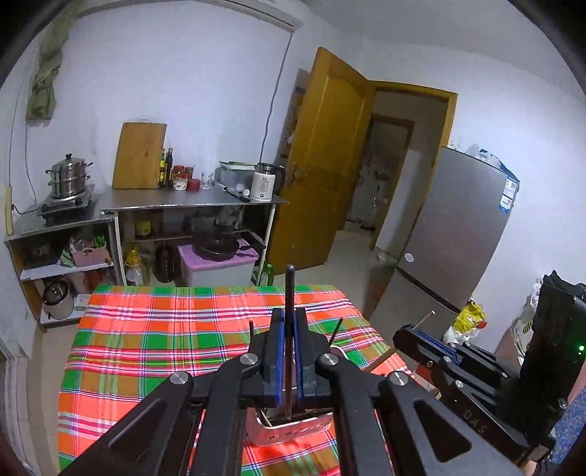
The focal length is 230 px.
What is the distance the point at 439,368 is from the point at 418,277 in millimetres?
1199

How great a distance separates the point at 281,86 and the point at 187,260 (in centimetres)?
152.5

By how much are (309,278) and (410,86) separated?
2.040m

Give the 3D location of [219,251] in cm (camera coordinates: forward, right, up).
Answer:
(142.7, -46.4, 3.0)

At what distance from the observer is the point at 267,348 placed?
84 millimetres

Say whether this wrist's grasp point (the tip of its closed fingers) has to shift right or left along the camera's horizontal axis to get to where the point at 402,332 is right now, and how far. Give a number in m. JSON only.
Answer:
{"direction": "right", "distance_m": 0.089}

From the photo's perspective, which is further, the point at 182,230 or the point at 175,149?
the point at 182,230

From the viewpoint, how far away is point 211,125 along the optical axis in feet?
4.373

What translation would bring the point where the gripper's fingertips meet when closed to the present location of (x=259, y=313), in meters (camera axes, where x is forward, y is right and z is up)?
(0.421, -0.078, -0.111)

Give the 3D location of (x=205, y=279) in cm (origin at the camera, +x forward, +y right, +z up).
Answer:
(137.3, -54.4, -15.2)

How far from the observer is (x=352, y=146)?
1.802 m

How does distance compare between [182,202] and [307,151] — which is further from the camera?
[307,151]

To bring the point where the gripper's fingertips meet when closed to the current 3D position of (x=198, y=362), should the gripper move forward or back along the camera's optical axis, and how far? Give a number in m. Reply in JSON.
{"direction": "forward", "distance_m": 0.237}

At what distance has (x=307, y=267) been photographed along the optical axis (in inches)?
89.34

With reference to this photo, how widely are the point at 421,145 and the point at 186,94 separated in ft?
8.902

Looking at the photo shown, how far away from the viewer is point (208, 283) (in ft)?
4.589

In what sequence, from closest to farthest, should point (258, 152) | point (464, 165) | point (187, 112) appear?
point (464, 165) < point (187, 112) < point (258, 152)

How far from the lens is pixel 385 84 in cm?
147.4

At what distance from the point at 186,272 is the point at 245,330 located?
1014 millimetres

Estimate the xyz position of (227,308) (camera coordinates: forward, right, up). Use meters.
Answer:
(0.544, -0.159, -0.132)

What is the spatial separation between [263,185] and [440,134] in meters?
2.410

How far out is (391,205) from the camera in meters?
2.883

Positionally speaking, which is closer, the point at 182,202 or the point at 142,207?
the point at 142,207

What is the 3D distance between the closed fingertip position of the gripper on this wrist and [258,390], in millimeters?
66

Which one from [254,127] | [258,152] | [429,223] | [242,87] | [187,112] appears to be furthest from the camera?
[258,152]

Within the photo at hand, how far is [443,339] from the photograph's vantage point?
1114 mm

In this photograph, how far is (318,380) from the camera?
0.071 meters
